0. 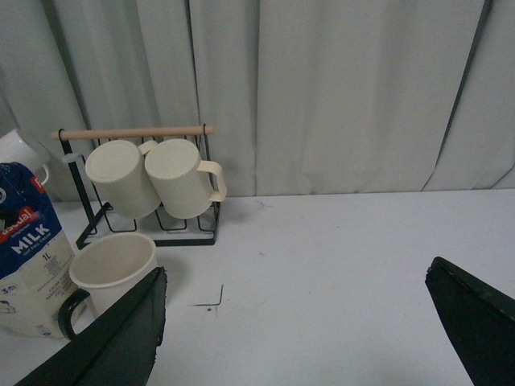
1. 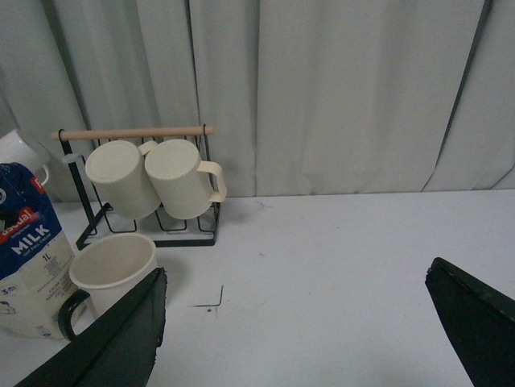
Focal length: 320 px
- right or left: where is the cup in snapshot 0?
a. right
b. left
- b
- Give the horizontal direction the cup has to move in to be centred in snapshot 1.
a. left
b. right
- b
